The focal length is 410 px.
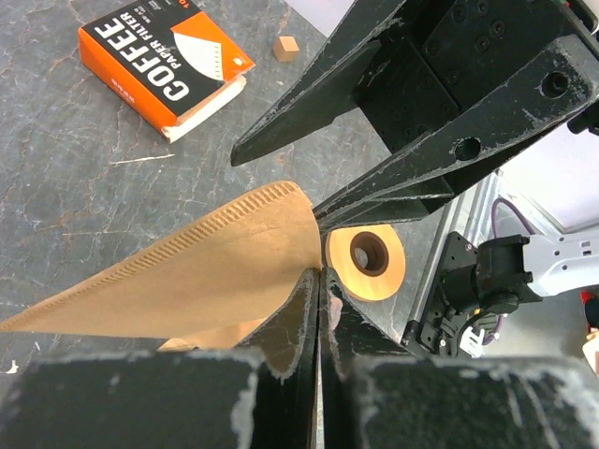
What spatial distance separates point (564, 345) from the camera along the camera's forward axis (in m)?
0.677

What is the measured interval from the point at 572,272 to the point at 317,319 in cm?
43.6

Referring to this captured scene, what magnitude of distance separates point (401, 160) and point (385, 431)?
0.427 feet

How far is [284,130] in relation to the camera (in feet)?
0.576

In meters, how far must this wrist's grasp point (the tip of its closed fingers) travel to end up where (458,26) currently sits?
0.108

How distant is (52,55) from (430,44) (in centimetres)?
44.4

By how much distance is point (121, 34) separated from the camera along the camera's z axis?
43.2 centimetres

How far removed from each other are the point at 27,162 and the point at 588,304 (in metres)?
0.905

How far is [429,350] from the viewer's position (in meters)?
0.539

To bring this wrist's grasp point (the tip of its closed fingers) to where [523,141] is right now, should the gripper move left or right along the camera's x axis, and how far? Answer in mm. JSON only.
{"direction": "right", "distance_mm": 74}

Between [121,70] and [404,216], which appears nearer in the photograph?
[404,216]

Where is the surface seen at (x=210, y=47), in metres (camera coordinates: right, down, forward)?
(-0.103, -0.206, 0.476)

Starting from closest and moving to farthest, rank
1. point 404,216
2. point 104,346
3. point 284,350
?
point 284,350
point 404,216
point 104,346

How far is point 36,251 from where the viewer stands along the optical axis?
15.15 inches

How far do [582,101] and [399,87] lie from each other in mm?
83

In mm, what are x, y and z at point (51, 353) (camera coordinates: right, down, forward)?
(-216, 112, 364)

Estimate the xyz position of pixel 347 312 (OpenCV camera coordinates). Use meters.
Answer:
(0.012, 0.022, 0.099)

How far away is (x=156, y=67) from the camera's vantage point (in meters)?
0.436

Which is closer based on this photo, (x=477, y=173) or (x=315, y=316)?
(x=315, y=316)

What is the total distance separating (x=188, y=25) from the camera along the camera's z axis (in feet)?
1.548

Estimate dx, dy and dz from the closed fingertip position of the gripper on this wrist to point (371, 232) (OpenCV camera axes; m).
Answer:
(0.088, -0.009, 0.383)

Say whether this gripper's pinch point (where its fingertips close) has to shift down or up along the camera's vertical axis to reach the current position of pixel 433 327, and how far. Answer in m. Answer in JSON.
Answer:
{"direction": "down", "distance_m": 0.124}

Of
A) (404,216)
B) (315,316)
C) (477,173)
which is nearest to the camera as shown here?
(315,316)

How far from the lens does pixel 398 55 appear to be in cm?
17.3

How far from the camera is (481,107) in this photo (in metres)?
0.134

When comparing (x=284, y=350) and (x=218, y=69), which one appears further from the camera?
(x=218, y=69)

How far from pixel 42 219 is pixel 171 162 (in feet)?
0.459
